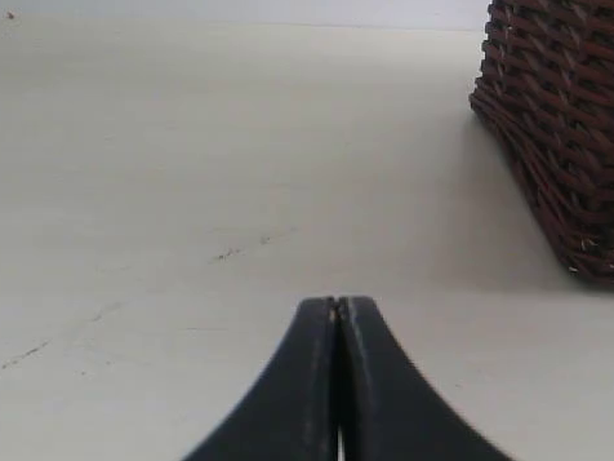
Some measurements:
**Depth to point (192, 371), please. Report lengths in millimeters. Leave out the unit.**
319

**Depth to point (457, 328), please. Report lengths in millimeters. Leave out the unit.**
344

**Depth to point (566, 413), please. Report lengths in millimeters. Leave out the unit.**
308

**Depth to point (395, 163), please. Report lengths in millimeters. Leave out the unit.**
462

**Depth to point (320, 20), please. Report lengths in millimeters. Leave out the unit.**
654

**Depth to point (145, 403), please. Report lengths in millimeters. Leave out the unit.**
305

